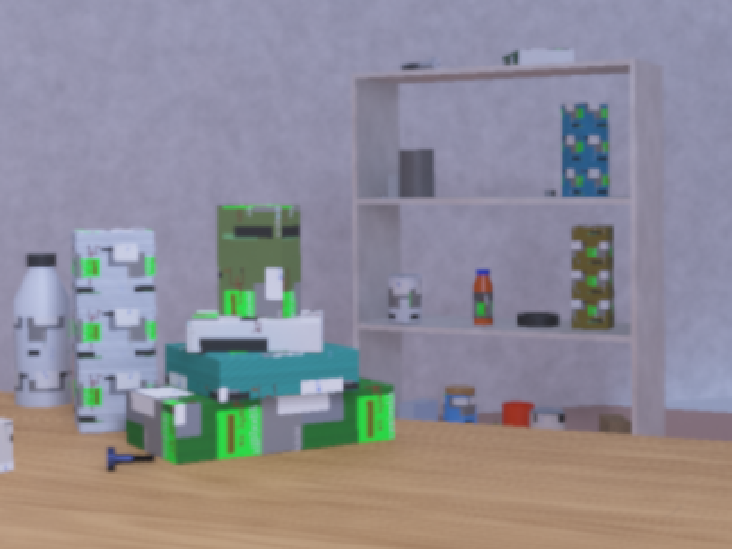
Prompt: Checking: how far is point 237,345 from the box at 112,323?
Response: Approximately 5.9 in.

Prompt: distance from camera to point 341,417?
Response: Approximately 46.6 in.

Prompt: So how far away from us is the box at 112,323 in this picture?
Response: Approximately 48.6 in.

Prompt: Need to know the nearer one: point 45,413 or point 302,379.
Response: Point 302,379.

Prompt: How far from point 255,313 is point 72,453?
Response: Approximately 7.6 in.

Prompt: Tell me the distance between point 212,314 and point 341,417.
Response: Approximately 5.6 in.

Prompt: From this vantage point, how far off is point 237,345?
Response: Approximately 45.2 in.

